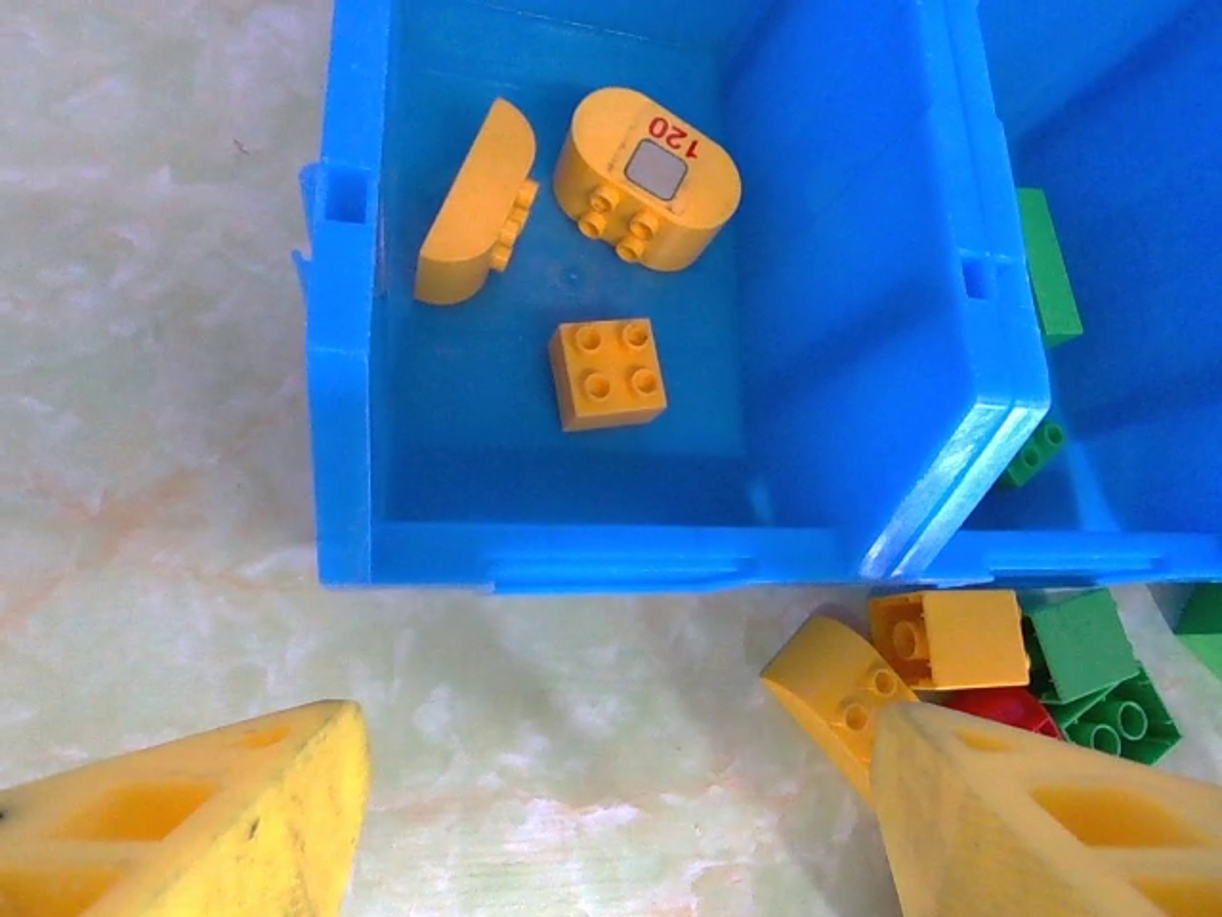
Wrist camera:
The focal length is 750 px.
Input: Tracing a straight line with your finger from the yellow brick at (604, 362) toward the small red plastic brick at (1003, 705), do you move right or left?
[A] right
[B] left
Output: [A] right
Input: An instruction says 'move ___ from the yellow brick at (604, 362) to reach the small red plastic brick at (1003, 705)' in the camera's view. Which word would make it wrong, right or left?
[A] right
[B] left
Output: [B] left
